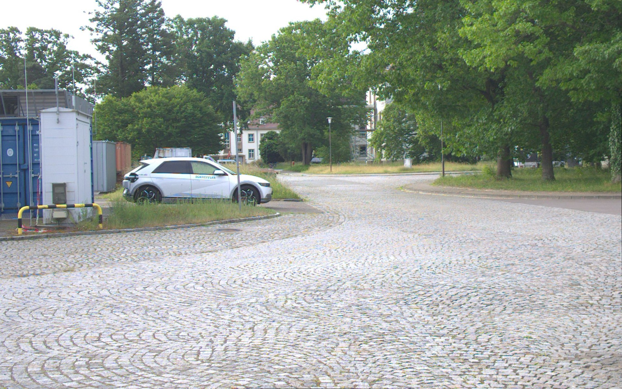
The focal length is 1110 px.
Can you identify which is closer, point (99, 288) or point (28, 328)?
point (28, 328)

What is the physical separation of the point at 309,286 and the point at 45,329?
3.92m

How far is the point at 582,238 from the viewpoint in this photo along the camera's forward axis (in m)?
19.5

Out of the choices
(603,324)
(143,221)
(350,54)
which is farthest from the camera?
(350,54)

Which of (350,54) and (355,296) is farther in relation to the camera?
(350,54)

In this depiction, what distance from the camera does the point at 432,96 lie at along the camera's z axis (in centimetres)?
5211

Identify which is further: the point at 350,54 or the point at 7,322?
the point at 350,54

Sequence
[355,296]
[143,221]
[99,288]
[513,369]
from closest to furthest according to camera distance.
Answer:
[513,369] < [355,296] < [99,288] < [143,221]

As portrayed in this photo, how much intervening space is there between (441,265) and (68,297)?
5425 millimetres

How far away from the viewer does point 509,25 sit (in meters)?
37.4

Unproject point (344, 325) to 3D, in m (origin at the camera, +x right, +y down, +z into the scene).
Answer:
(0.33, 1.27, 10.51)

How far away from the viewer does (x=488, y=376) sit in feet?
26.4

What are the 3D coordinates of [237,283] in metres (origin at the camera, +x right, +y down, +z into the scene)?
(-0.88, 1.13, 13.58)

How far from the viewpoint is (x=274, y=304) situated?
11.8 m

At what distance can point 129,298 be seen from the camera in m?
12.4

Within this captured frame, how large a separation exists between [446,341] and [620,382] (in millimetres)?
1987

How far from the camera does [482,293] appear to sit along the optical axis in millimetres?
12746

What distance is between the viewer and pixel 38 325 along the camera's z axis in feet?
34.4

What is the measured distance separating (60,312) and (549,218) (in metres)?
17.5

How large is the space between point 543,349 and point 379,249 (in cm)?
915

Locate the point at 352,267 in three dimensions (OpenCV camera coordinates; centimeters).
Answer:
(60, 106, 1543)

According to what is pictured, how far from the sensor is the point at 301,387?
755cm

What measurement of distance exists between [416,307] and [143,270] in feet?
19.9
